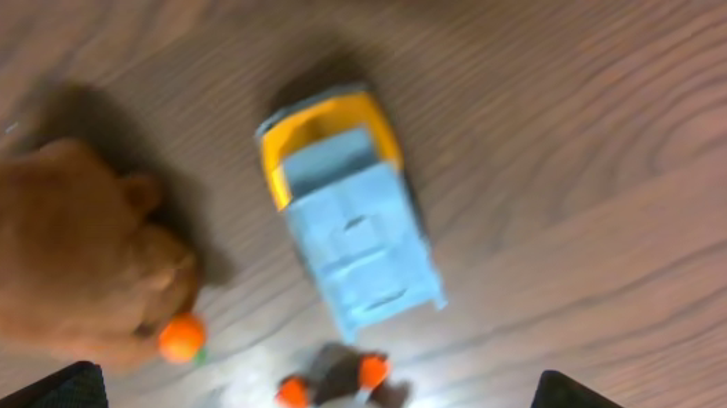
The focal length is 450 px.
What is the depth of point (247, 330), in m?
0.261
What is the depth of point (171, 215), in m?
0.249
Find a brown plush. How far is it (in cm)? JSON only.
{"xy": [62, 276], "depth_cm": 18.4}
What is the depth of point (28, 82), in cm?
23.8
